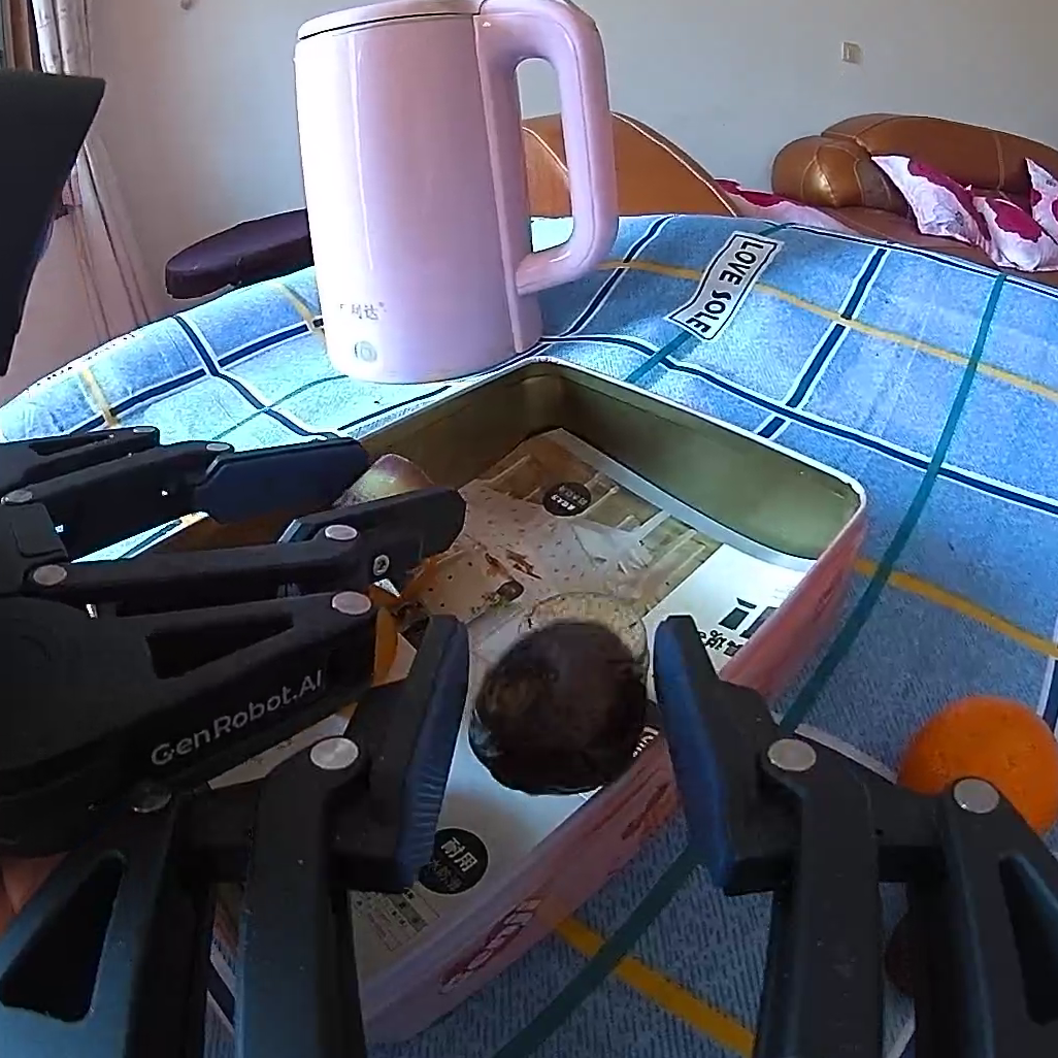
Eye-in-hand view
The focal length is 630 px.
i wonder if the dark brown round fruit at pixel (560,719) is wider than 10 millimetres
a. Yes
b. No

a

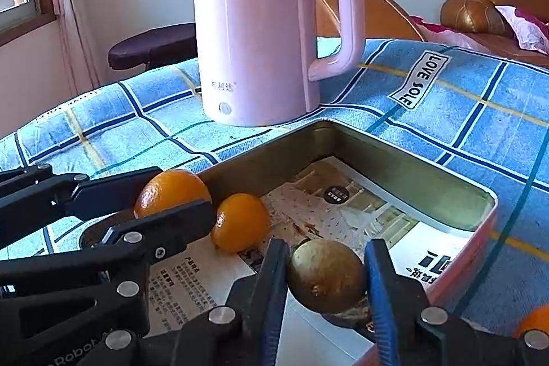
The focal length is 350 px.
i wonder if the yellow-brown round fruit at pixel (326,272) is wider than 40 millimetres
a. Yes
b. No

b

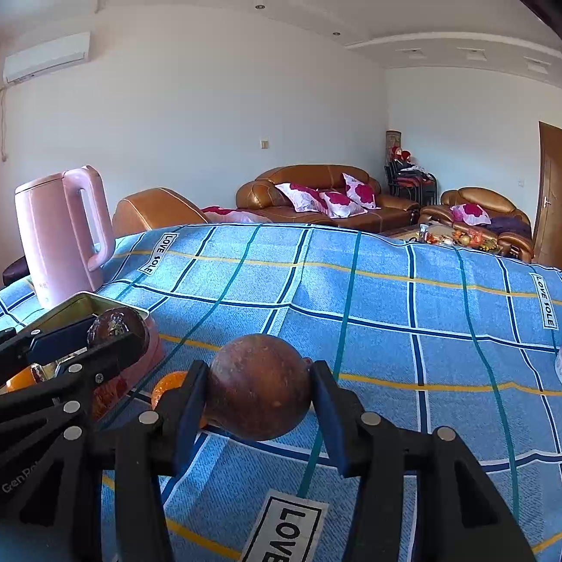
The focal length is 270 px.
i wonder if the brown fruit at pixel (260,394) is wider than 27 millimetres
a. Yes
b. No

a

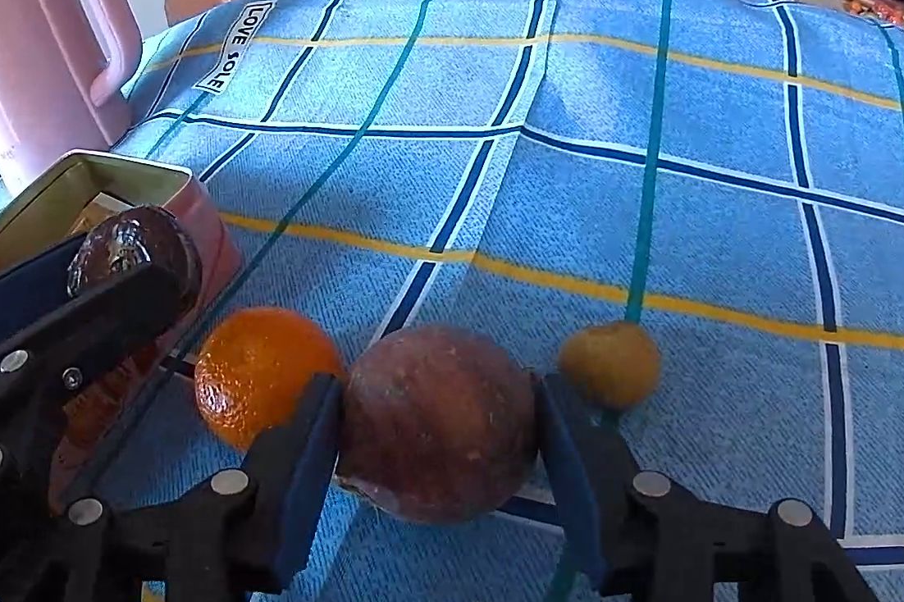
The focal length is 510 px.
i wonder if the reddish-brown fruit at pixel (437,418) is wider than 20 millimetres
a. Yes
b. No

a

